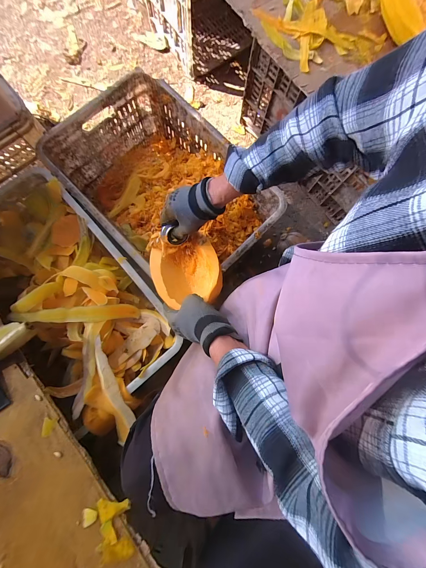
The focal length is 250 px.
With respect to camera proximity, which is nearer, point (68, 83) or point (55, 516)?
point (55, 516)

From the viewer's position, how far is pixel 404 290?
0.142m

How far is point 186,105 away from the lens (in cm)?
58.6

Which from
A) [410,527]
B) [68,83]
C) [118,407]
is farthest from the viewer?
[68,83]

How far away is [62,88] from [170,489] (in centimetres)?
119.5

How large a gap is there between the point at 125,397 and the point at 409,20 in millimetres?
918

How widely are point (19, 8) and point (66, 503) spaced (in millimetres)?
1552

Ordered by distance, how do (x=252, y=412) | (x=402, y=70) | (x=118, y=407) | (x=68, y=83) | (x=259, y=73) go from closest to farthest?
(x=402, y=70) → (x=252, y=412) → (x=118, y=407) → (x=259, y=73) → (x=68, y=83)

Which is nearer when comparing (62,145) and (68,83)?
(62,145)

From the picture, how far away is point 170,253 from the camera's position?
0.503 meters

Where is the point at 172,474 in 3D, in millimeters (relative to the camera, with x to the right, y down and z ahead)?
(-48, 225, 292)

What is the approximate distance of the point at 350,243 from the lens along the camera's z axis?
0.598 feet

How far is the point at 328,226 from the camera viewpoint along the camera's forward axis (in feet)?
2.718

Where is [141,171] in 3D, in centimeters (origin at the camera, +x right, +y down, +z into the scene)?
(-19.5, -30.9, 67.5)

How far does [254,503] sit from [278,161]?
0.454 meters

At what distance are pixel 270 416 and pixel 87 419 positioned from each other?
0.354 m

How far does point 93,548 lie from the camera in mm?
366

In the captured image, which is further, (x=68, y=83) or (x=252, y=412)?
(x=68, y=83)

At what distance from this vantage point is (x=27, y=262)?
570 millimetres

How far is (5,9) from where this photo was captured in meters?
0.923

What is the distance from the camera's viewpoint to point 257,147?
0.355m

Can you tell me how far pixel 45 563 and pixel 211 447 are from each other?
0.327 meters

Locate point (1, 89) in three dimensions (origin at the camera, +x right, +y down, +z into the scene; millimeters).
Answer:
(-458, -421, 533)
